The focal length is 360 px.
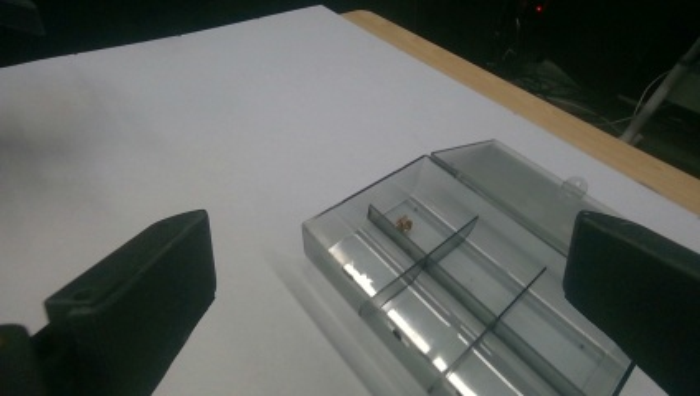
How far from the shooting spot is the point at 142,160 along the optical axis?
1.077 ft

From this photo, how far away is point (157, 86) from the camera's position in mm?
415

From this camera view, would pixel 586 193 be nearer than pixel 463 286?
No

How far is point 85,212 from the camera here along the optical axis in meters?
0.283

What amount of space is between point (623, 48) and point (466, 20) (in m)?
0.690

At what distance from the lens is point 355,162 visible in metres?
0.347

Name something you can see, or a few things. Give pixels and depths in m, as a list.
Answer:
- box [463, 273]: 0.265 m

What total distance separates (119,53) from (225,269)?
14.95 inches

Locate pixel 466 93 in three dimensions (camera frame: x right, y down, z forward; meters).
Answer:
(0.147, -0.131, 0.450)

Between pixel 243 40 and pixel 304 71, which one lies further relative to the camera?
pixel 243 40

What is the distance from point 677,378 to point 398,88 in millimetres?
423

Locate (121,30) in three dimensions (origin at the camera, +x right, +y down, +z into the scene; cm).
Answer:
(-33.2, -24.3, 51.8)

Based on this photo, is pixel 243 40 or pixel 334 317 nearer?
pixel 334 317

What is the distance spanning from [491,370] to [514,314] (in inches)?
1.72

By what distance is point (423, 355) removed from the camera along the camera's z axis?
0.183 m

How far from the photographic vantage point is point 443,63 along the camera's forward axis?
0.529m

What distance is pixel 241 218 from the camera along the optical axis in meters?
0.290

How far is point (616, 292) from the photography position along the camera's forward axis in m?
0.074
